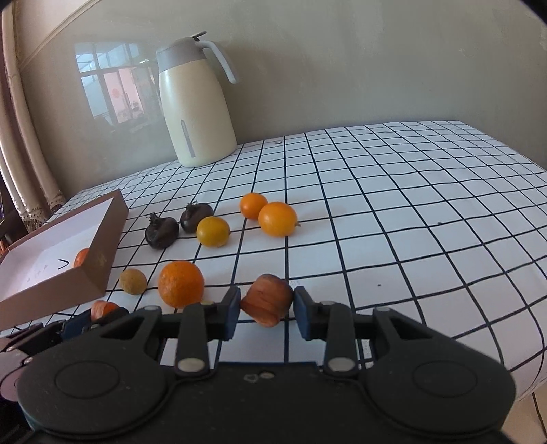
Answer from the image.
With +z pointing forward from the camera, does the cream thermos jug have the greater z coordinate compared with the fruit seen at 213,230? yes
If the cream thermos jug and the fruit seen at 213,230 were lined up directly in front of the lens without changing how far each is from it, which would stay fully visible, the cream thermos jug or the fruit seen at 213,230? the fruit
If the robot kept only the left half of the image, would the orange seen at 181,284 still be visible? yes
